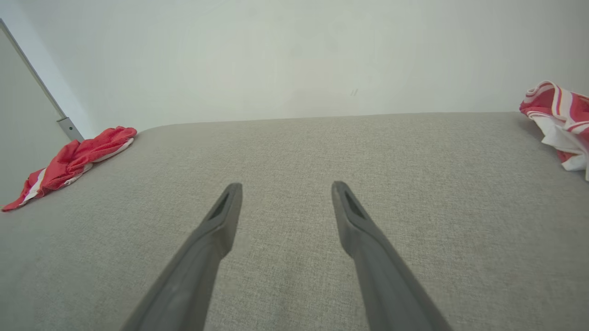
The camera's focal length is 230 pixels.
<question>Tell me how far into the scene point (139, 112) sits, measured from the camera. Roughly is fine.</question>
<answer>828 millimeters</answer>
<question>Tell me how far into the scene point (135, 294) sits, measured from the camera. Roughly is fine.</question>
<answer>190 millimeters</answer>
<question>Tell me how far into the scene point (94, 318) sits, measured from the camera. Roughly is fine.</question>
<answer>182 millimeters</answer>
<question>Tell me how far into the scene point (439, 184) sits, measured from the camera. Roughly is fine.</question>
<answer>216 millimeters</answer>
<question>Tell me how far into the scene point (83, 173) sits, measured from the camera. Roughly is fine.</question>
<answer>408 millimeters</answer>
